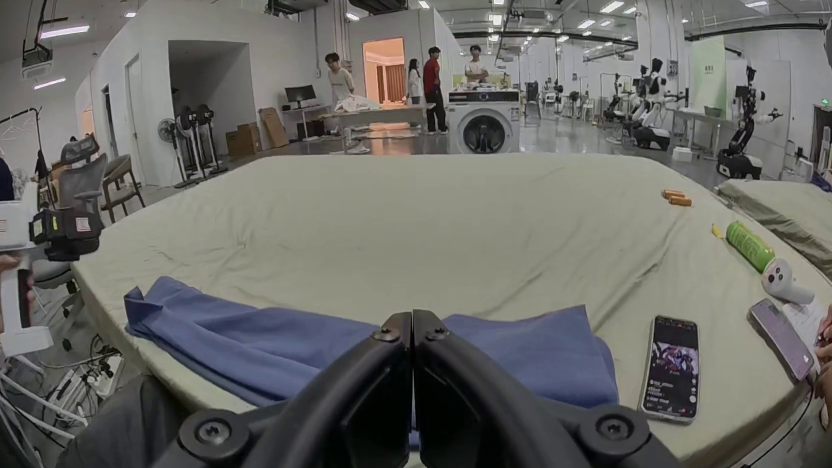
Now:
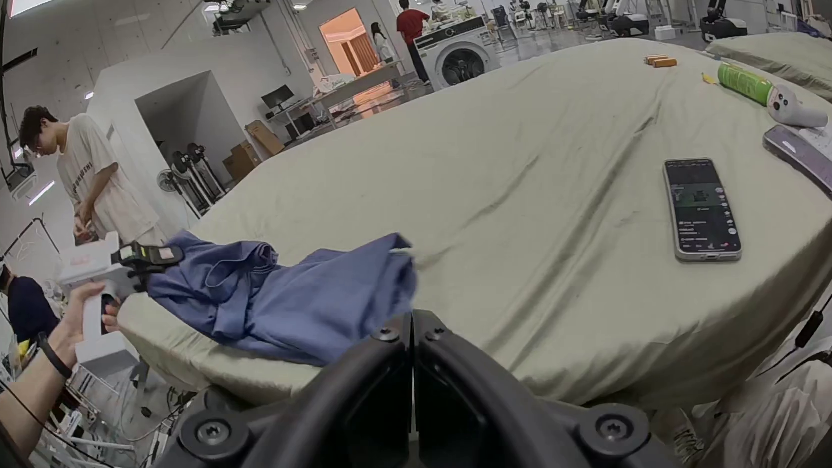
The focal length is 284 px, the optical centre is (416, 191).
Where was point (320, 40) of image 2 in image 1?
[359, 55]
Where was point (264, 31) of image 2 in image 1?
[311, 26]
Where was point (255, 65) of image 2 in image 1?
[291, 55]
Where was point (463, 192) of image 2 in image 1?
[461, 286]
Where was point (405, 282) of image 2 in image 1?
hidden
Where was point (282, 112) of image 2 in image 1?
[298, 109]
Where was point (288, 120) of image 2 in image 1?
[301, 119]
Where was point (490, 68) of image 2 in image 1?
[511, 146]
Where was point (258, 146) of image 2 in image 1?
[264, 132]
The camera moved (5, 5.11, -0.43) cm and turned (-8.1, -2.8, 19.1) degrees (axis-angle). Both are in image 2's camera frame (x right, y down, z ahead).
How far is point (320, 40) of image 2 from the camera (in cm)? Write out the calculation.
Match in image 1: (359, 55)
Lens distortion: too large to triangulate
Depth ≈ 662.2 cm
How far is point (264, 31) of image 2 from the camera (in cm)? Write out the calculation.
Match in image 1: (311, 26)
Lens distortion: too large to triangulate
Depth ≈ 589.1 cm
